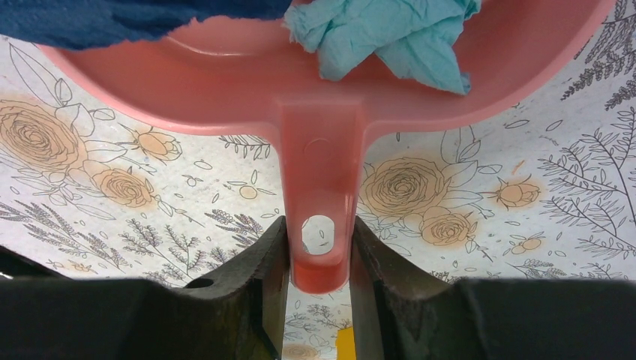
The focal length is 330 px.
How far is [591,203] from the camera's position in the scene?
0.161 m

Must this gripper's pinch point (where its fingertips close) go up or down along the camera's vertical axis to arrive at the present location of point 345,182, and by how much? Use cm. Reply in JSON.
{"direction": "up", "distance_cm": 1.9}

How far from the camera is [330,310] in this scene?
244mm

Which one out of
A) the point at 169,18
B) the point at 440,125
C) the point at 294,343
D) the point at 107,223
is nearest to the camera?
the point at 169,18

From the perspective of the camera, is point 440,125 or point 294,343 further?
point 294,343

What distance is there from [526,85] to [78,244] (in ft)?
0.807

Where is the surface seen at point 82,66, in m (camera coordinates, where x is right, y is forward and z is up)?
(-0.058, 0.079, 0.029)

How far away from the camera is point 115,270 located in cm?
21.9

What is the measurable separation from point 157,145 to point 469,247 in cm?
17.4

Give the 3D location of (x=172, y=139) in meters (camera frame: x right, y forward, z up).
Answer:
(-0.066, 0.145, 0.020)

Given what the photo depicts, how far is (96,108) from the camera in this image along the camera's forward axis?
0.444 ft

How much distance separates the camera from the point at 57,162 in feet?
0.512

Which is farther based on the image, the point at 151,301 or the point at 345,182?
the point at 345,182

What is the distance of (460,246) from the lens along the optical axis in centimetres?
18.7

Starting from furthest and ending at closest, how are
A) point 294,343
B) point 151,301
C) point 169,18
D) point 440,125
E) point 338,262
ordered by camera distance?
1. point 294,343
2. point 338,262
3. point 440,125
4. point 169,18
5. point 151,301

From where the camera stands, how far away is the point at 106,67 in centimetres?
8.4

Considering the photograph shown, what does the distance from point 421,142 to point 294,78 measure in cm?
6.5

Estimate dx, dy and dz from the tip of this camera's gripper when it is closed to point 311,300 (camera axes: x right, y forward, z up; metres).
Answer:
(-0.006, 0.086, -0.066)

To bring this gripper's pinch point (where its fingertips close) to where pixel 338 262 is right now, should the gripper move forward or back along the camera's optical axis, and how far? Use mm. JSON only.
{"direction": "back", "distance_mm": 19}

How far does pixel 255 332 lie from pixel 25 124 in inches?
5.96

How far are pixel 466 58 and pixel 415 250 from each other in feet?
0.393

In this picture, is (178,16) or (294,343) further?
(294,343)

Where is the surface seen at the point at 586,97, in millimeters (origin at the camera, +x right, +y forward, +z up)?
(102, 124, 33)

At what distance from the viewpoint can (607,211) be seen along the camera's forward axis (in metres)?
0.164

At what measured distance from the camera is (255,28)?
107 millimetres

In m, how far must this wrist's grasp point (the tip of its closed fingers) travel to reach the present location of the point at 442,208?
0.066

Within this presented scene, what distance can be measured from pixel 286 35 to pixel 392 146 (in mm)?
64
